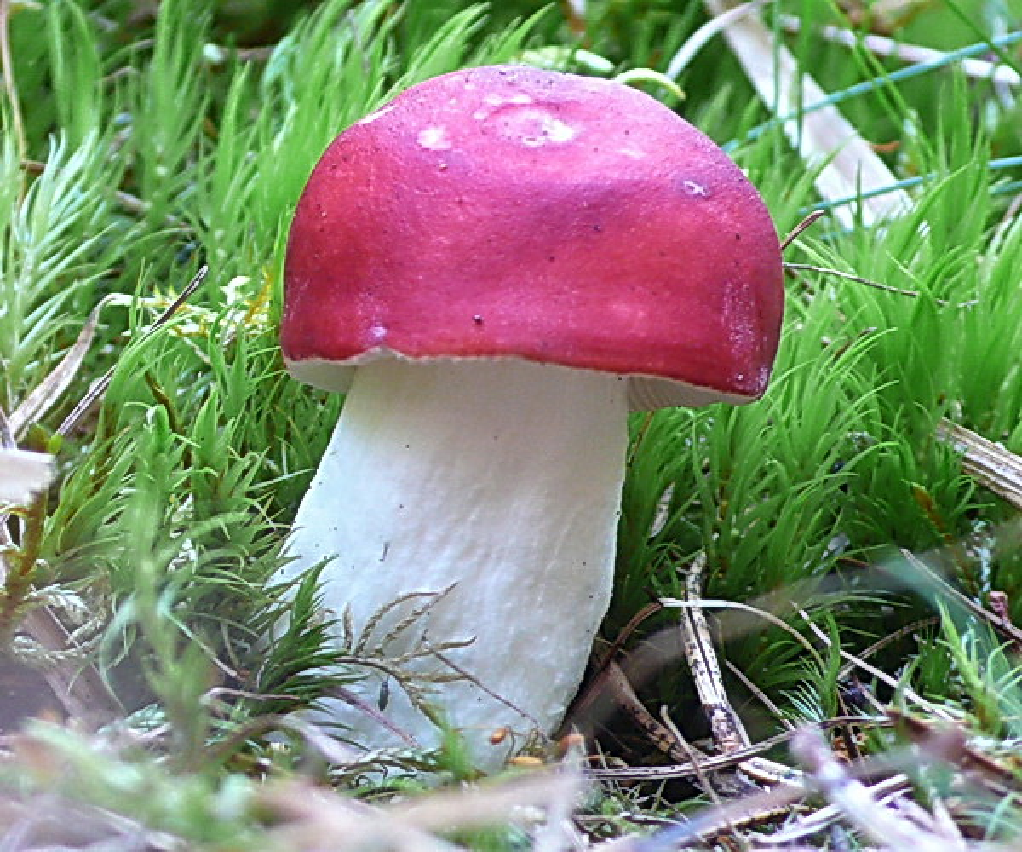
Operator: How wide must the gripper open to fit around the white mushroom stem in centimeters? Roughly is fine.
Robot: 4 cm
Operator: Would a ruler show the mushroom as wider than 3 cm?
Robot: yes
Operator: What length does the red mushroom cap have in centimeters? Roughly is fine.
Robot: 5 cm
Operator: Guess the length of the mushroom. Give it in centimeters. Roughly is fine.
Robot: 7 cm
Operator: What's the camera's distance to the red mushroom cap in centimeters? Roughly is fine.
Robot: 18 cm
